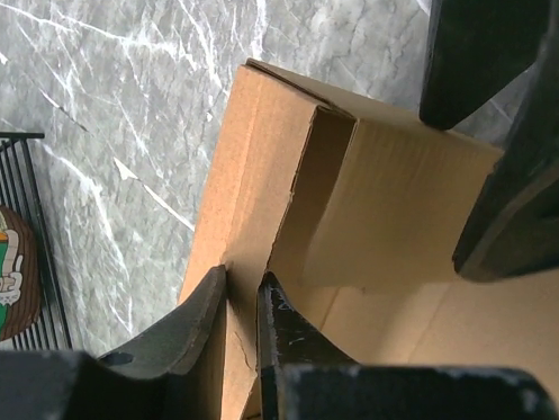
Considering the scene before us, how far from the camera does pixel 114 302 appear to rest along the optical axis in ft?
1.118

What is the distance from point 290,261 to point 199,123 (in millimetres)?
162

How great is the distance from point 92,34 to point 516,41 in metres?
0.293

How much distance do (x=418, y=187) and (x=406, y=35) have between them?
0.093m

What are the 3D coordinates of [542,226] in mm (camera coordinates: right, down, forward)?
(55, 4, 93)

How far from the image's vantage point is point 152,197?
30.4 centimetres

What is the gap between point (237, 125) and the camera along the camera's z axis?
13.7cm

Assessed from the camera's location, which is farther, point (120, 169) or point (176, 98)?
point (120, 169)

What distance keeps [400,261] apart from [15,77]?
0.388 m

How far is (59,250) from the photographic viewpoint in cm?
37.8

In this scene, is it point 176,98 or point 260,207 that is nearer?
point 260,207

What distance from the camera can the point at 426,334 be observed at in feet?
0.667

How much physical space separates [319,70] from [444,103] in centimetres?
9.0

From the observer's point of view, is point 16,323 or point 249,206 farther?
point 16,323

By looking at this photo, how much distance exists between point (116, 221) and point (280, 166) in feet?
0.796

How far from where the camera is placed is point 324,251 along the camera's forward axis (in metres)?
0.141

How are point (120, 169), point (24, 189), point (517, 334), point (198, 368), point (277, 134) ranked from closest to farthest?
point (198, 368), point (277, 134), point (517, 334), point (120, 169), point (24, 189)

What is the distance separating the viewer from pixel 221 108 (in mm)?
262

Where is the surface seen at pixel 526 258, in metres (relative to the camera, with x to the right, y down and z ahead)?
(0.059, 0.012, 0.105)

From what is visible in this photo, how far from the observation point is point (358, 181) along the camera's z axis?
0.426 feet

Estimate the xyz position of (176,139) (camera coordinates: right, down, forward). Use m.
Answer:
(-0.067, -0.046, 0.285)

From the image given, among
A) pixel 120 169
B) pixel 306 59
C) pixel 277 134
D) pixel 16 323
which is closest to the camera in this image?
pixel 277 134

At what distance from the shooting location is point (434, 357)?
20.3 centimetres
